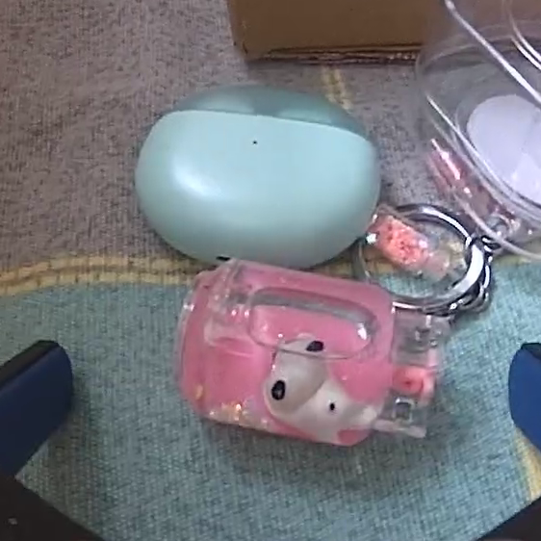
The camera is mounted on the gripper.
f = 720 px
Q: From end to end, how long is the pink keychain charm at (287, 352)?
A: Around 0.050m, longest side.
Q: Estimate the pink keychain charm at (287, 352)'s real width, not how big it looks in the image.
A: 0.032m or so.
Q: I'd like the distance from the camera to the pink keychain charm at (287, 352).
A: Roughly 0.130m.
